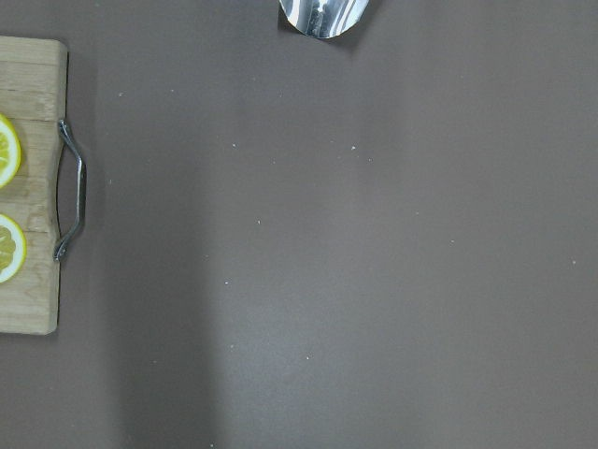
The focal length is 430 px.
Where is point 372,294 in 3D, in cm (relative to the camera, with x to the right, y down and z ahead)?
(6.4, 6.3, 38.4)

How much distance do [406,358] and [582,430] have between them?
0.182 meters

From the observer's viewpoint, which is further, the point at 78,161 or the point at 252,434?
the point at 252,434

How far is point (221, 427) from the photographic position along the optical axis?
38.4 centimetres

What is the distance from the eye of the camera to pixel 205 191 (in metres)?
0.372

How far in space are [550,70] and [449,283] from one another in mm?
208

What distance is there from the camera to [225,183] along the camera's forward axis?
0.372m

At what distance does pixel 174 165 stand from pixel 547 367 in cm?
38.1

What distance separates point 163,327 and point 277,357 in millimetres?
103

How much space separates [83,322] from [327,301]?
21.2cm

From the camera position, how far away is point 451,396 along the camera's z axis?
0.392 meters

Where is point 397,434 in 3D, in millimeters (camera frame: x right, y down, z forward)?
(88, 192, 392)

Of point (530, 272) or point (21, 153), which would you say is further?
point (530, 272)

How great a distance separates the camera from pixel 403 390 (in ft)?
1.279

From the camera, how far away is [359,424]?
1.279 feet

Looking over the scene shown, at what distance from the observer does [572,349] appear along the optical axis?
39.5 cm

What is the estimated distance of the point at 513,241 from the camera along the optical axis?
1.269 feet

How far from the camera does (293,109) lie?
14.61 inches

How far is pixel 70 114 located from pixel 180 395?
259 mm

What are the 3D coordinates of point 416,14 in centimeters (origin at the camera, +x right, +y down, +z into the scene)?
(10.0, -17.9, 37.1)
